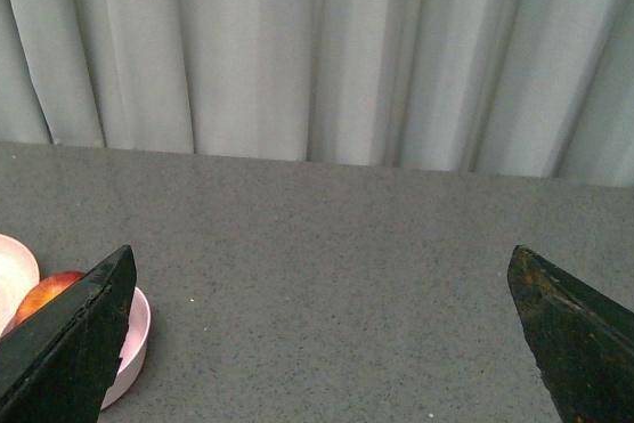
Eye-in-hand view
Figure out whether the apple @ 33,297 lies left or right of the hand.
left
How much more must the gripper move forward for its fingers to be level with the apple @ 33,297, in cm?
17.1
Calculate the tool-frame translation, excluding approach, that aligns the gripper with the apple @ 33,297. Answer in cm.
19.7 to the left / 20.1 down
